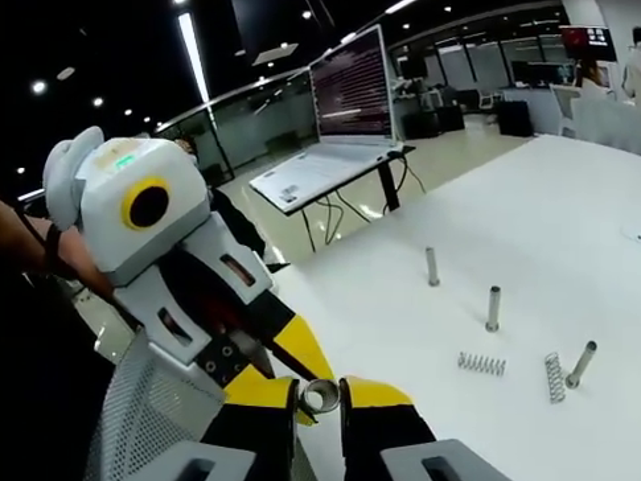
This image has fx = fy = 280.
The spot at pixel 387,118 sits 47 cm from the camera.
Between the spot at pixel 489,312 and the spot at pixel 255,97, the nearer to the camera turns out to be the spot at pixel 489,312.
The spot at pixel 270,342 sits 14 cm from the camera.
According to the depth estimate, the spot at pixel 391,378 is 26 cm from the camera.
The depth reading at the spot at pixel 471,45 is 375 cm.
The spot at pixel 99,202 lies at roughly 9 cm from the camera.
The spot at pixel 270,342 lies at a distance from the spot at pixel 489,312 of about 24 cm.
